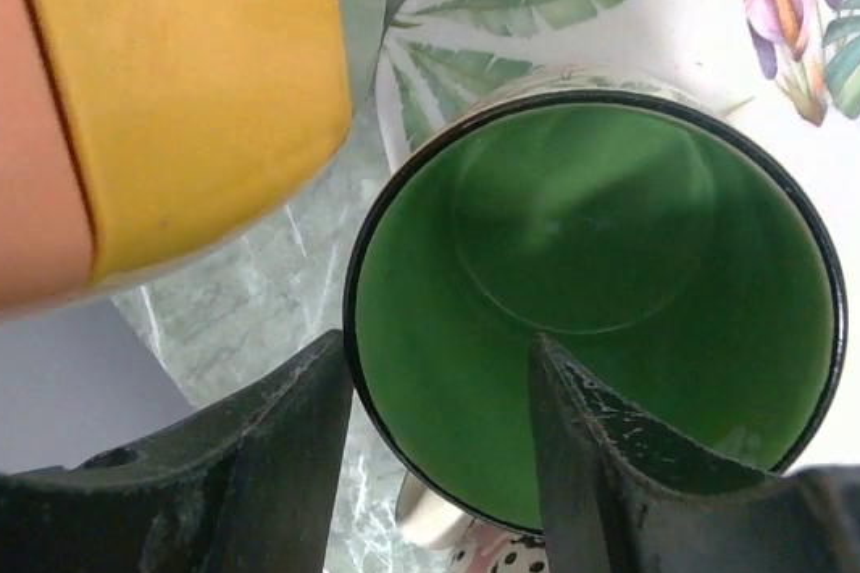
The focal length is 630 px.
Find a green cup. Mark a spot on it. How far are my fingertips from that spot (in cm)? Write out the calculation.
Where the fingertips would meet: at (471, 353), depth ≈ 14.9 cm
Green cup: at (588, 212), depth ≈ 21.6 cm
Forward = object depth − fingertip depth = 21.6 − 14.9 = 6.7 cm
Right of the fingertips ≈ 4.0 cm
Down from the fingertips ≈ -4.0 cm
Straight-line distance = √(forward² + right² + down²) = √(6.7² + 4.0² + (-4.0)²) = 8.8 cm
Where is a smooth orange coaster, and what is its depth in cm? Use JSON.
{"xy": [186, 2], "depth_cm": 7.8}
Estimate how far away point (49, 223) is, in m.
0.06
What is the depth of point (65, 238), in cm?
6.3
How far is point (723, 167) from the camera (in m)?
0.18
